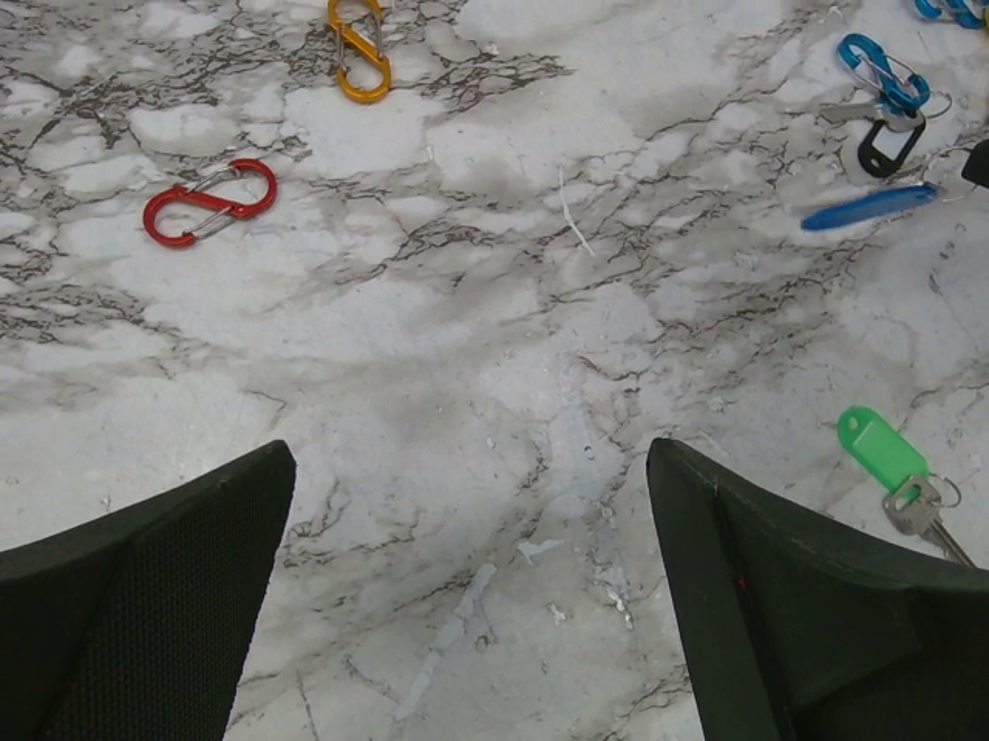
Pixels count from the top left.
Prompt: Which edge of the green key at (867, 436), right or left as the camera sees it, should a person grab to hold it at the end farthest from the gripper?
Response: Right

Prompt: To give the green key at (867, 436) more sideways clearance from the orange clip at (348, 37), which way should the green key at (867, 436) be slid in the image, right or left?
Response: Right

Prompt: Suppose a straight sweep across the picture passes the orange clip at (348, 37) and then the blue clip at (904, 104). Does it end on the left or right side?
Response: Right

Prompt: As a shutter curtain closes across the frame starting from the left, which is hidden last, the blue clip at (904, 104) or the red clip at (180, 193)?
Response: The blue clip

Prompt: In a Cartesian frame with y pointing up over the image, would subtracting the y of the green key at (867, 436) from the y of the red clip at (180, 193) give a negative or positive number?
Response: Positive

